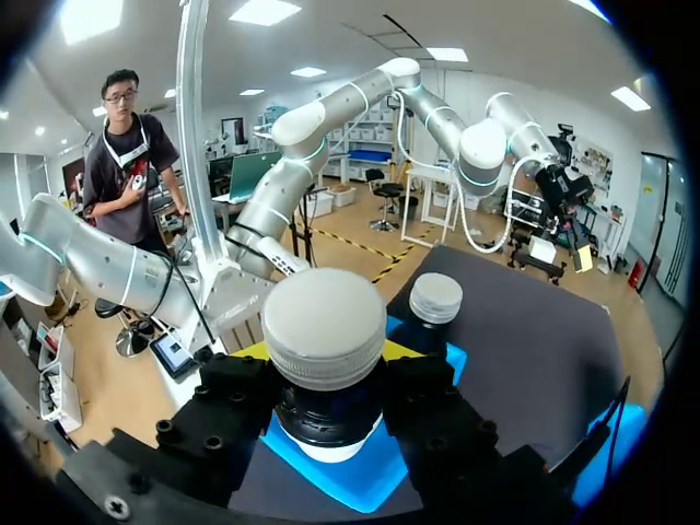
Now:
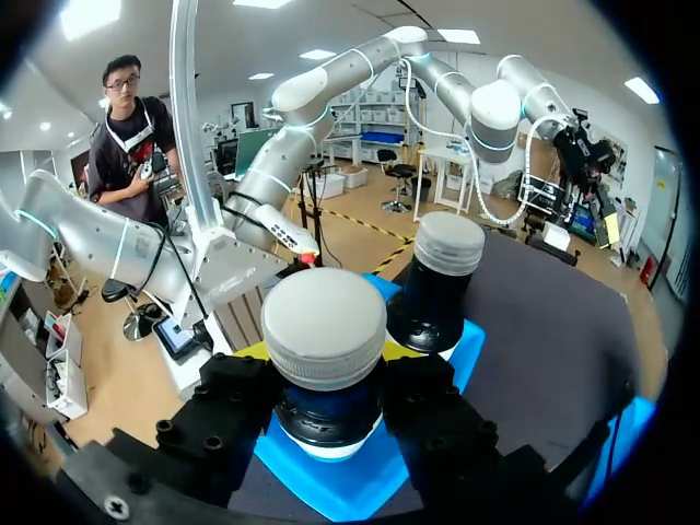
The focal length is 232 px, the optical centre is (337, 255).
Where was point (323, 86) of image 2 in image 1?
[321, 121]
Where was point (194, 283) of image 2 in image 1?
[202, 311]
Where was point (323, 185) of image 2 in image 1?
[313, 206]
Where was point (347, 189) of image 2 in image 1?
[335, 208]
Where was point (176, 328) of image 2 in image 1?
[174, 347]
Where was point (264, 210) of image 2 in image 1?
[265, 242]
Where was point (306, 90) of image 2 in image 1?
[305, 124]
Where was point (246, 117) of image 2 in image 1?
[236, 133]
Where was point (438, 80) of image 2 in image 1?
[429, 114]
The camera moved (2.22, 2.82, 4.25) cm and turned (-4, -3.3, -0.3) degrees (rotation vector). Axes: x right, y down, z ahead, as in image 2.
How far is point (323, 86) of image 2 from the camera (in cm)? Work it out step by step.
Same point in image 1: (321, 121)
Lens distortion: too large to triangulate
Depth by eye ~ 42.6 cm
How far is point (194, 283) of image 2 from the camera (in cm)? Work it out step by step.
Same point in image 1: (202, 311)
Lens distortion: too large to triangulate
Depth by eye ~ 36.4 cm
